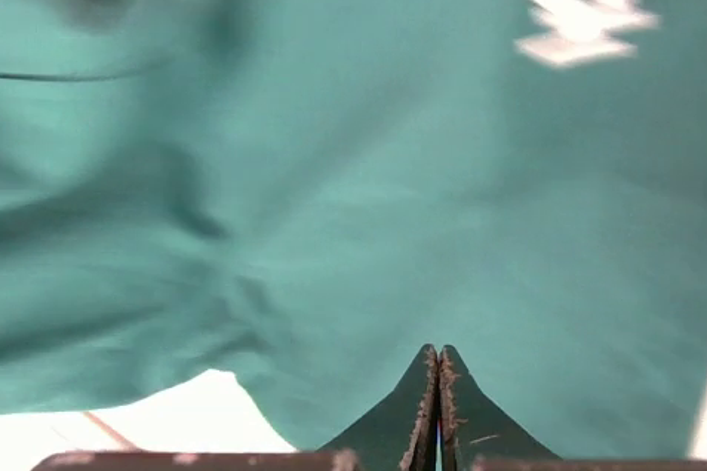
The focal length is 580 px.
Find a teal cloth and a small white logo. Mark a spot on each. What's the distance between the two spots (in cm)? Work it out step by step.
Teal cloth: at (279, 165), depth ≈ 29.1 cm
Small white logo: at (583, 11), depth ≈ 19.7 cm
Gap across the image ≈ 13.3 cm
Depth gap = 29.1 - 19.7 = 9.4 cm
Total distance = √(gap across the image² + depth gap²) = √(13.3² + 9.4²) = 16.3 cm
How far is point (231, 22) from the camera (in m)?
0.27
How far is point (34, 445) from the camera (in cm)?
71.0
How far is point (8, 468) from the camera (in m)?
0.70
